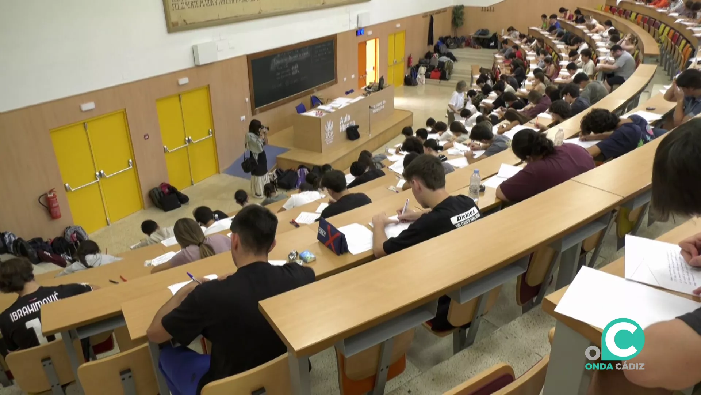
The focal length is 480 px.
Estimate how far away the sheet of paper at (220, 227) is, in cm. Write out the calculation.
Endpoints: (204, 230), (231, 222)
True span ≈ 31.8 cm
Apparent span = √((231 - 204)² + (230 - 222)²) = 28 px
Distance from the camera = focal length × true span / apparent span = 480 × 31.8 / 28 = 545.1 cm
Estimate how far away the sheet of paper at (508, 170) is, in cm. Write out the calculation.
Endpoints: (500, 165), (522, 168)
True span ≈ 19.1 cm
Apparent span = √((522 - 500)² + (168 - 165)²) = 22 px
Distance from the camera = focal length × true span / apparent span = 480 × 19.1 / 22 = 416.7 cm
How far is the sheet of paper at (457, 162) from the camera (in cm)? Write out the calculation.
Endpoints: (447, 162), (465, 157)
True span ≈ 23.5 cm
Apparent span = √((465 - 447)² + (162 - 157)²) = 19 px
Distance from the camera = focal length × true span / apparent span = 480 × 23.5 / 19 = 593.7 cm
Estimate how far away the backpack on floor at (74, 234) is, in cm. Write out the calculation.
Endpoints: (63, 235), (88, 235)
True span ≈ 36.4 cm
Apparent span = 88 - 63 = 25 px
Distance from the camera = focal length × true span / apparent span = 480 × 36.4 / 25 = 698.9 cm
